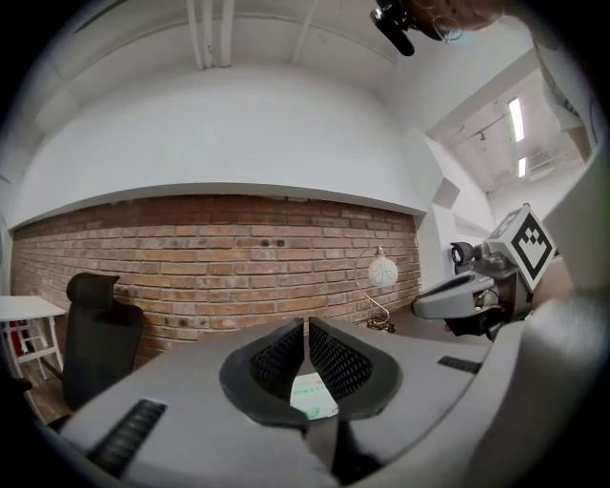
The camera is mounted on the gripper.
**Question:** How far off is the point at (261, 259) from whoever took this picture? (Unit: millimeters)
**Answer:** 641 millimeters

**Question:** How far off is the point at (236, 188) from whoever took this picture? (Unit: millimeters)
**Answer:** 571 millimeters

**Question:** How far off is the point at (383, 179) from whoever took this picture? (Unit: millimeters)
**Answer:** 803 millimeters

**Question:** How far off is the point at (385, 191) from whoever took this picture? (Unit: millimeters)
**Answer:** 784 millimeters

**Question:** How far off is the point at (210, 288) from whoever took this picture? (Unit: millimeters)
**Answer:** 548 millimeters

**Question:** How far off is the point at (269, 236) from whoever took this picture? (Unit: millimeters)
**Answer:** 672 millimeters

